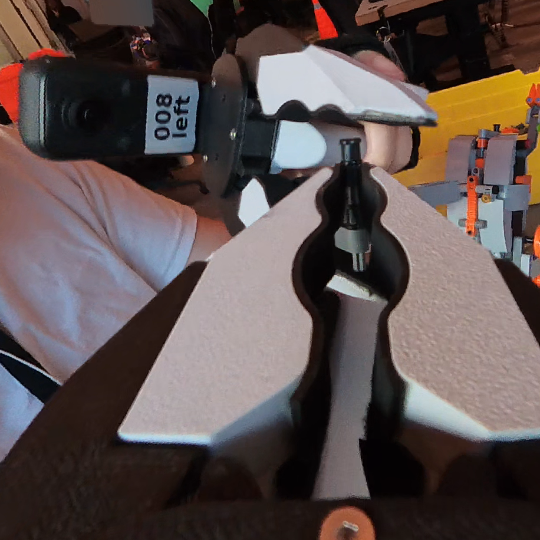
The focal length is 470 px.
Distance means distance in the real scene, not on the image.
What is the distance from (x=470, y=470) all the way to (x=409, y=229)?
5.3 centimetres

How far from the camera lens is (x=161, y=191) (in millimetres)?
3183

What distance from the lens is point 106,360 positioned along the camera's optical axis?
83mm

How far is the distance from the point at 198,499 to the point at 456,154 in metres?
0.418

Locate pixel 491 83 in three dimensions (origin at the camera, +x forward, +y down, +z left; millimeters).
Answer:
(618, -273, -323)

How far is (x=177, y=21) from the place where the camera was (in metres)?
3.187

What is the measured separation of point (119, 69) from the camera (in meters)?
0.227

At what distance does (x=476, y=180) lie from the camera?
0.397 meters

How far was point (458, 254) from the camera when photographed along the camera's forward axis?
3.59 inches

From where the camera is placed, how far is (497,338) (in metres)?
0.074

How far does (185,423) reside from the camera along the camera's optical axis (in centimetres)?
7.2

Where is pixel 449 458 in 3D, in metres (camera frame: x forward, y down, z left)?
(0.068, 0.026, -0.026)

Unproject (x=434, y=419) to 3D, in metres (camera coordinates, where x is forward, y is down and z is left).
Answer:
(0.067, 0.021, -0.024)

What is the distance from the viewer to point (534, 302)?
0.079 meters
